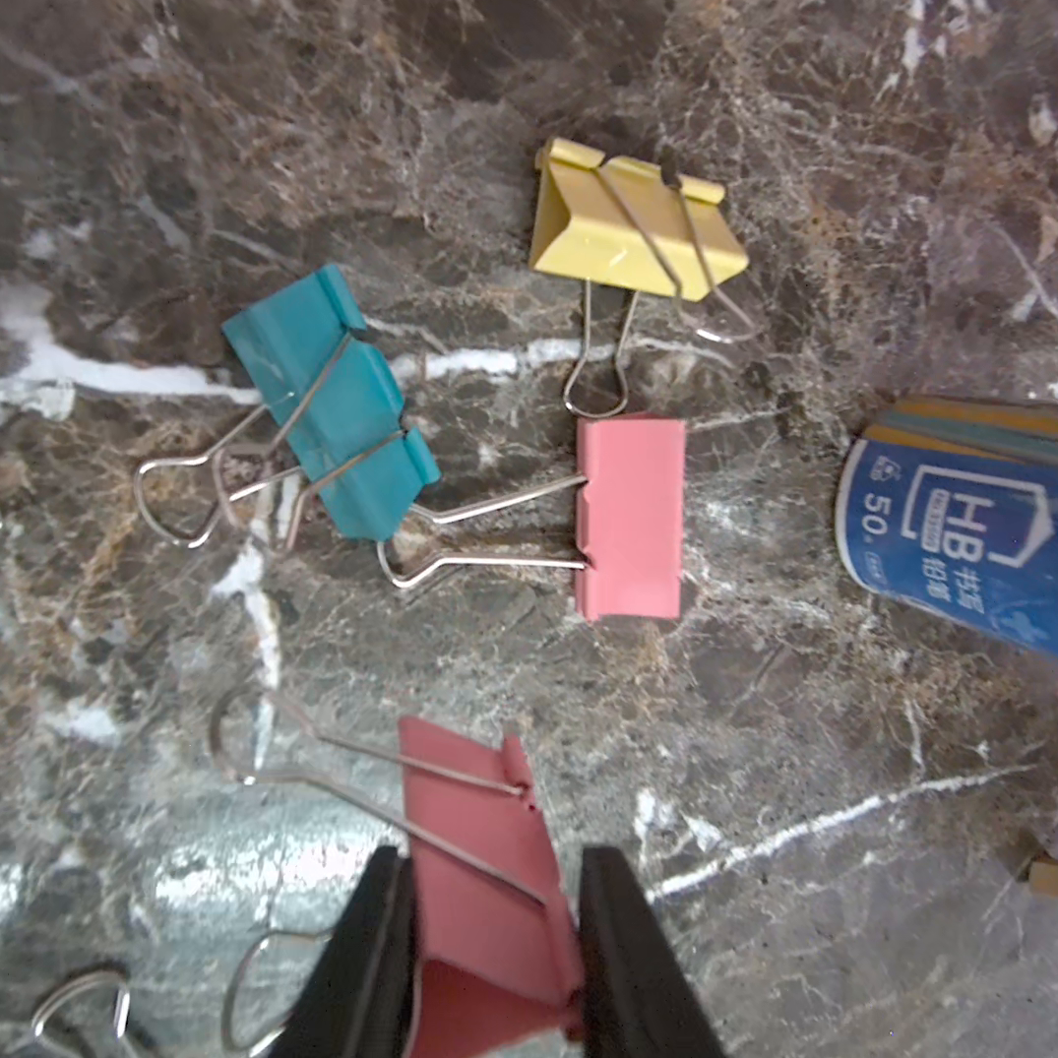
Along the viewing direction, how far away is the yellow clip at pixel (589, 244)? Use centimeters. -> 15.0 centimeters
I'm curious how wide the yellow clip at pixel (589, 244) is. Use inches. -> 1.2 inches
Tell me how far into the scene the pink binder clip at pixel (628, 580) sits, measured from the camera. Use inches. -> 7.0 inches
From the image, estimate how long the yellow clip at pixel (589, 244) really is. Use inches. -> 2.0 inches
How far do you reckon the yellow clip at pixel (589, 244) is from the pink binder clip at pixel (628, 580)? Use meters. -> 0.081 meters
